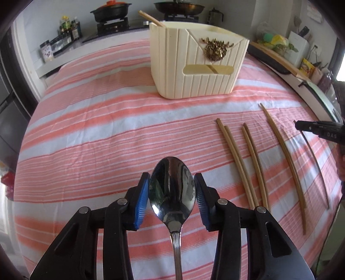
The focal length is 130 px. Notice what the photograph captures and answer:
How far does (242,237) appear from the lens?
0.11m

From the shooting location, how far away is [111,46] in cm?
41.0

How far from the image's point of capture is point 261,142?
0.604 ft

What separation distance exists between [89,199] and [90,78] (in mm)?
295

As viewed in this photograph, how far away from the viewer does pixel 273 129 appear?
20.2 cm

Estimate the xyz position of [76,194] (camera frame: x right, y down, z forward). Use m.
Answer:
(-0.119, 0.066, 0.127)

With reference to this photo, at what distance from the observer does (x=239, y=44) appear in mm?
150

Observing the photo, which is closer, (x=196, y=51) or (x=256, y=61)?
(x=196, y=51)

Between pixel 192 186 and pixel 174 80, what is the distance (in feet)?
0.53

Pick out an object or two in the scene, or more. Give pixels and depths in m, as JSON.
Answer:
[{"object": "spoon", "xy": [172, 189], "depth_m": 0.096}]

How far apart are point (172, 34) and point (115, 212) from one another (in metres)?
0.20

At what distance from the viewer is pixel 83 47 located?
1.179ft

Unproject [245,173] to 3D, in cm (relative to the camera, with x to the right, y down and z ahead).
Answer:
(9.6, 4.1, 15.1)

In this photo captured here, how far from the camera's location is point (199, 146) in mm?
175

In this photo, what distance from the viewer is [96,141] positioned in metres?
0.17

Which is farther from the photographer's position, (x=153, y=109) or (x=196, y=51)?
(x=153, y=109)

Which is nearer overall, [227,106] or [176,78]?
[176,78]

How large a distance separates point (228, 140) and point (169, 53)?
0.490 feet
